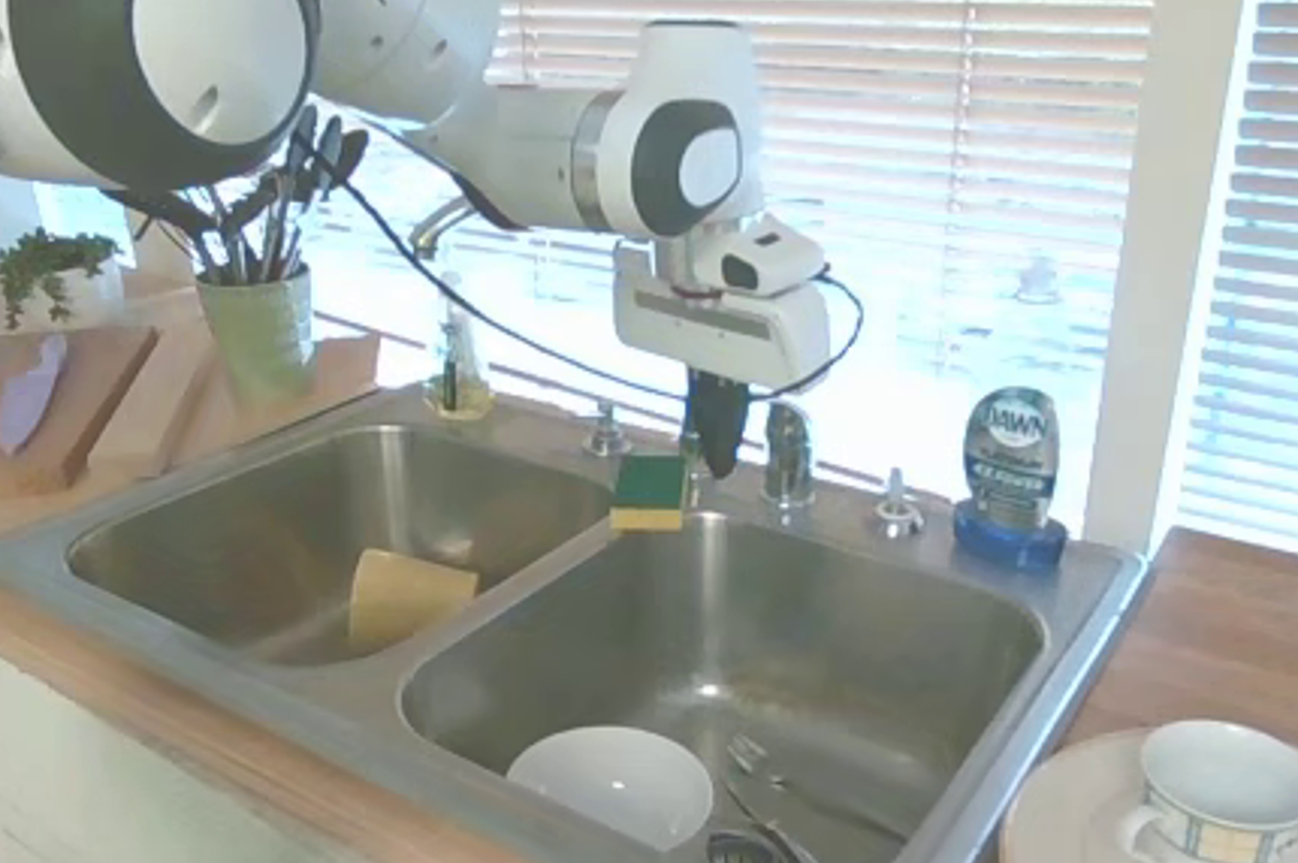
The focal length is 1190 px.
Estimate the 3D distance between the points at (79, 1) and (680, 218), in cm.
43.1
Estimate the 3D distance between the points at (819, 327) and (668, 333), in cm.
13.5
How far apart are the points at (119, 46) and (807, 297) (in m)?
0.537
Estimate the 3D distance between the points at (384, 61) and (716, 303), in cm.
37.4
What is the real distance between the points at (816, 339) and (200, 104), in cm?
51.7
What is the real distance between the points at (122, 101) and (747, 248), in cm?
50.5
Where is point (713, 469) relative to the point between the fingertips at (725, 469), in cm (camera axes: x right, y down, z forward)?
-1.0, 0.0, -0.7
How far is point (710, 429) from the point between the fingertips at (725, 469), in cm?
4.1
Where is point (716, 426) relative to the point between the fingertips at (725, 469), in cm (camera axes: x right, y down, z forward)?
-0.9, -3.3, -3.0
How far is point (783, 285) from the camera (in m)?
0.811
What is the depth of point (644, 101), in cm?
73.0
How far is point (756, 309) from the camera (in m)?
0.828
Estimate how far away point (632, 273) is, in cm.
92.3
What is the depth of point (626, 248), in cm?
94.0
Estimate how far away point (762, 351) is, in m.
0.853
